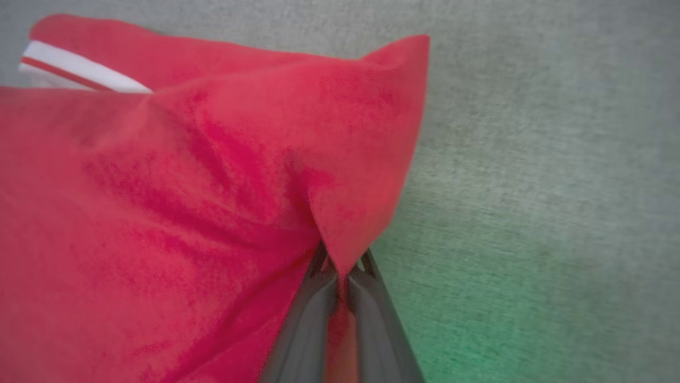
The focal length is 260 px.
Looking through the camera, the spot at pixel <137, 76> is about 12.2 cm away.
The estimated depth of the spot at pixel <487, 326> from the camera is 8.8 cm.
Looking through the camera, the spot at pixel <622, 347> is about 8.0 cm away.
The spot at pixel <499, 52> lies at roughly 9.3 cm from the camera.
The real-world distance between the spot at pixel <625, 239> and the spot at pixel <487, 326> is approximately 5.3 cm.
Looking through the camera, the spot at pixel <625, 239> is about 8.1 cm away.
